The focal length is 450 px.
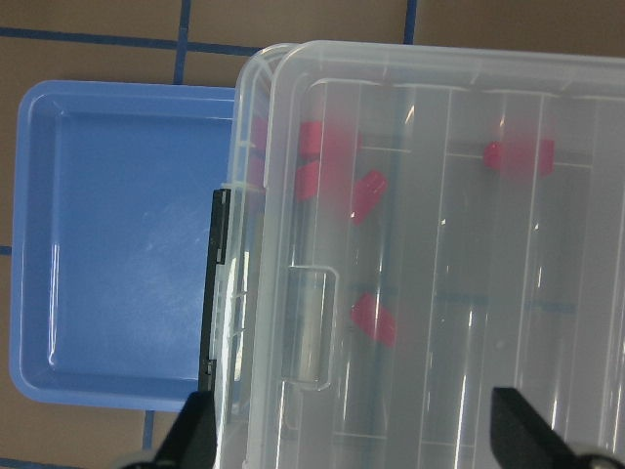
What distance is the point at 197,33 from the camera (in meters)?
0.484

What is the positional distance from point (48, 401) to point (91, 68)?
1.175ft

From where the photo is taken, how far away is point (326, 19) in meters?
0.479

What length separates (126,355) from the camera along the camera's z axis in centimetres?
49.6

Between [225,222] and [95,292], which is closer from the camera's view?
[225,222]

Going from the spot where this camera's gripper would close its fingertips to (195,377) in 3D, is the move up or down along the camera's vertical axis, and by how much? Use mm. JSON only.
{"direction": "down", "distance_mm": 97}

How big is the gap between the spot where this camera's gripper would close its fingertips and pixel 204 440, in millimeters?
53

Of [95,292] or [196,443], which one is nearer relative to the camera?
[196,443]

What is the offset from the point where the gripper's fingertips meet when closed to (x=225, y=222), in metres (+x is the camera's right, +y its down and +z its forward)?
(-0.076, -0.067, 0.160)

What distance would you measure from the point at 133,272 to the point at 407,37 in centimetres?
38.6

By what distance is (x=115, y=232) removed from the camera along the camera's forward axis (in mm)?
492

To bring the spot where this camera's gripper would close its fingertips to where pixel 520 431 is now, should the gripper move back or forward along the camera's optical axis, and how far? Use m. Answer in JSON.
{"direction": "back", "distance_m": 0.038}

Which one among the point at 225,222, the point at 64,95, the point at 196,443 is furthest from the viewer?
the point at 64,95

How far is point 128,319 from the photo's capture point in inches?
19.45

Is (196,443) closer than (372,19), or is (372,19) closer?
(196,443)

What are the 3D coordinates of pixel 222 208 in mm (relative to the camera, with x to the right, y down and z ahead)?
(-67, -20, 327)

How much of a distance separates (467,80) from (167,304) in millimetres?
368

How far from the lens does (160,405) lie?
0.474 metres

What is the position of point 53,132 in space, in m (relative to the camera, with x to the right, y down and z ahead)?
(-0.282, -0.112, 0.487)

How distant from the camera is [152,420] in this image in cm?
49.5

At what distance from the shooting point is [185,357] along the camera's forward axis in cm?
49.3

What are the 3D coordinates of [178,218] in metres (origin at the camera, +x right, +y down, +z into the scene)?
(-0.148, -0.019, 0.488)

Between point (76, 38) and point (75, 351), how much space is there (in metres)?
0.341

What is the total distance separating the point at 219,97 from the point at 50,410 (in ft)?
1.279

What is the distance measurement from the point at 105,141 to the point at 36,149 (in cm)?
6.9

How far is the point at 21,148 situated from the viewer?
18.33 inches

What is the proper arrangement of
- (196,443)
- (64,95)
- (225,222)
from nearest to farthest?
(196,443) < (225,222) < (64,95)
